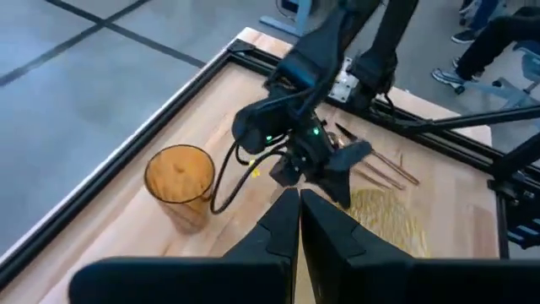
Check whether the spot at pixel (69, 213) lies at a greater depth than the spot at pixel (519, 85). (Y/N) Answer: N.
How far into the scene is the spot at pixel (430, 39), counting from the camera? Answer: 2.75 metres.
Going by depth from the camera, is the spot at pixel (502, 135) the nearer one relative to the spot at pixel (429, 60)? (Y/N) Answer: Y.
